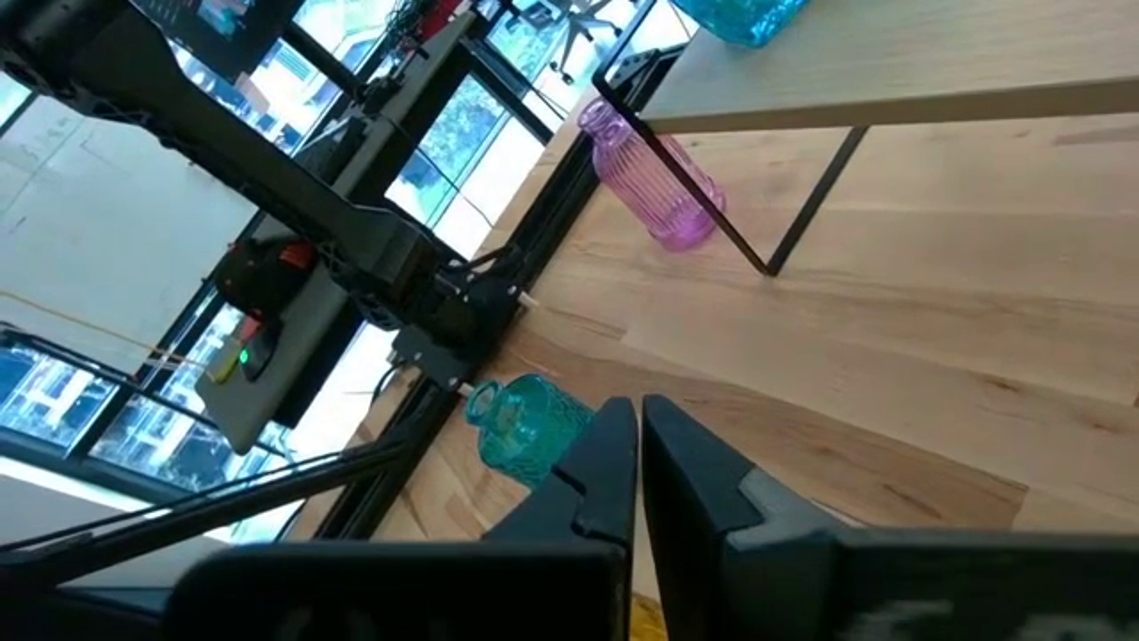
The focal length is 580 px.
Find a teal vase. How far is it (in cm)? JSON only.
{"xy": [531, 419], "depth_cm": 33.9}
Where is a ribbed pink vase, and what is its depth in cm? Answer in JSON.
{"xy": [630, 168], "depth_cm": 42.0}
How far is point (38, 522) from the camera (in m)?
2.612
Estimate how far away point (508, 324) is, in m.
0.591
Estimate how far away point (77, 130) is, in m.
2.246
